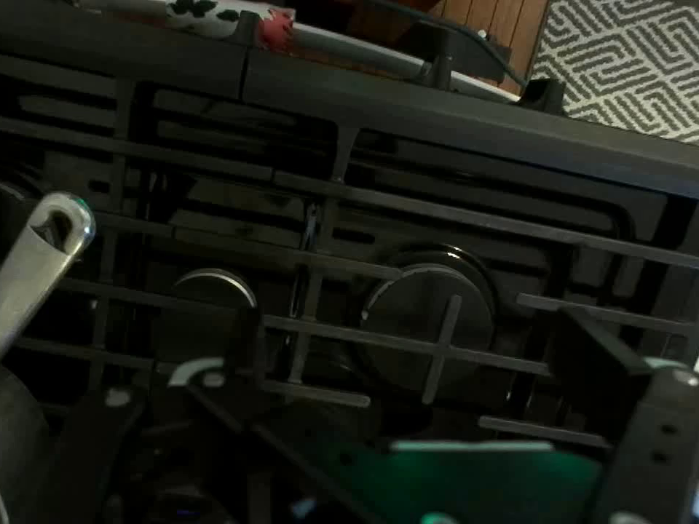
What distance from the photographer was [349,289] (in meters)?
0.409

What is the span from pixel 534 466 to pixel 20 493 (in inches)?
13.50

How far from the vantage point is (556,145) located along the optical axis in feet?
1.258

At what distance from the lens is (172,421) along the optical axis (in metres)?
0.108

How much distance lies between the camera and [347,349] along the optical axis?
42.3 cm

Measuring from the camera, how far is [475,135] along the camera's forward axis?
0.374 meters

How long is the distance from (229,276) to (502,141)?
0.216 metres

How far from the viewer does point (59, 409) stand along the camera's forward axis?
0.387 m

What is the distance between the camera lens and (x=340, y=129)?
36.4 cm

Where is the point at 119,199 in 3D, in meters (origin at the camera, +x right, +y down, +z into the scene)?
(-0.162, -0.044, 0.365)

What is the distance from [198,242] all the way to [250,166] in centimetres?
6.7

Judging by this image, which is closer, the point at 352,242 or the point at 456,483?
the point at 456,483

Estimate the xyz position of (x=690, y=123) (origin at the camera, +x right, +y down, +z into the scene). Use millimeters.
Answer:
(762, -312, 1265)

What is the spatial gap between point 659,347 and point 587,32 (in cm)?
100.6

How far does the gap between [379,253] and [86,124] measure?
23.1 centimetres

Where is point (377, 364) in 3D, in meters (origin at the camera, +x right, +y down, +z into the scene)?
(0.022, 0.082, 0.427)

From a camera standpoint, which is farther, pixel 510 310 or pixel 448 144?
pixel 510 310

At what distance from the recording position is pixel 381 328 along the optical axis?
1.365ft

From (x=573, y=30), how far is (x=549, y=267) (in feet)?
3.208

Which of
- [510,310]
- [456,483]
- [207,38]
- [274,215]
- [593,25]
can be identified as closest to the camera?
[456,483]

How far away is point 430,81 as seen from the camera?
37.6 cm

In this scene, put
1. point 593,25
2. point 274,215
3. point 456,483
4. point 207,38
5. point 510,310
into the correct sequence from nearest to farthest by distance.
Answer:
point 456,483, point 207,38, point 274,215, point 510,310, point 593,25
